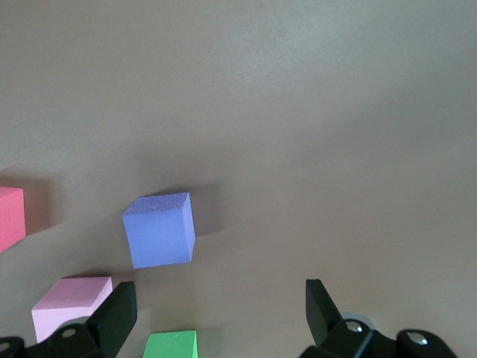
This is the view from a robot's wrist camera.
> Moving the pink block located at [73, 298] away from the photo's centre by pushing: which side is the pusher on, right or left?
Right.
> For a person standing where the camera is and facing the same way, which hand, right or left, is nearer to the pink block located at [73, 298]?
Left.
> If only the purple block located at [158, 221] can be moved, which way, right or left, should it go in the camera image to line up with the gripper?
Right.
